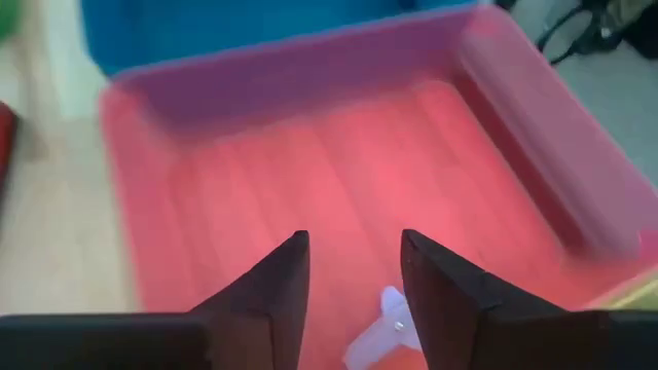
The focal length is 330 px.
How far away from the viewer does the pale staple remover located at [382, 328] sit? Roughly is fine. -> About 16 centimeters.
How distant is point [168, 283] from the pale staple remover located at [382, 328]? Roughly is fine. -> About 12 centimeters.
Point [37, 164] and point [270, 35]: which is further from the camera? -> Point [270, 35].
Where along the depth axis is point [339, 151], counting from the camera? Roughly is fine. -> About 24 centimeters.
i need the depth for point [282, 50]
Roughly is fine. -> About 19 centimeters.
